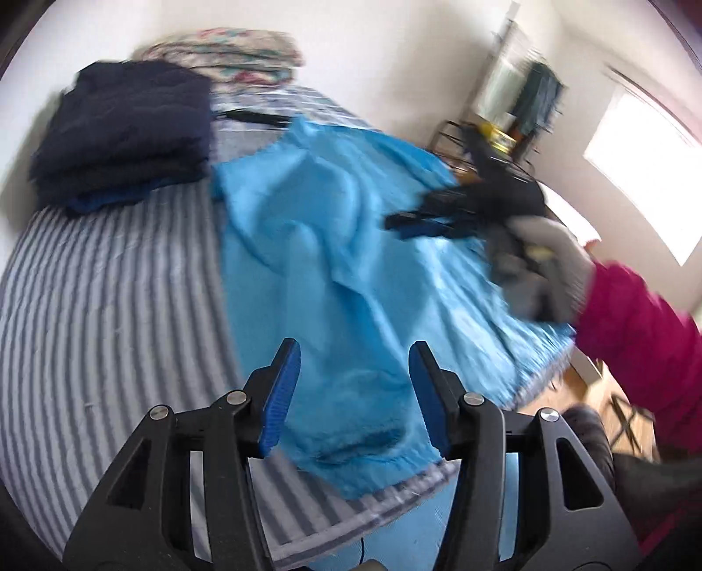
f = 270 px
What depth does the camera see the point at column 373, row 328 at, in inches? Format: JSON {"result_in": 11.6}
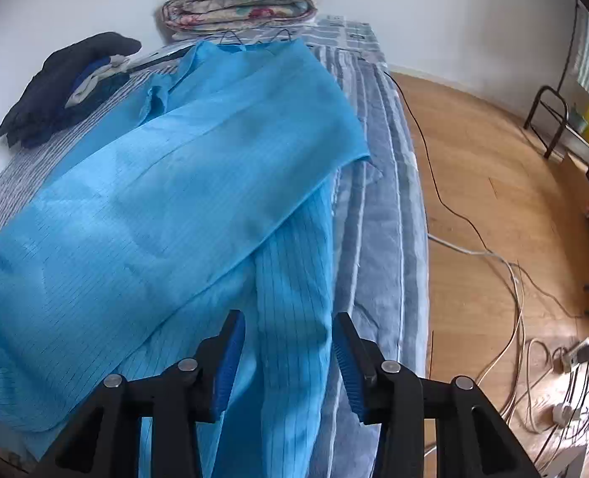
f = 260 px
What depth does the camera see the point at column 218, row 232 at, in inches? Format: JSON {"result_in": 6.9}
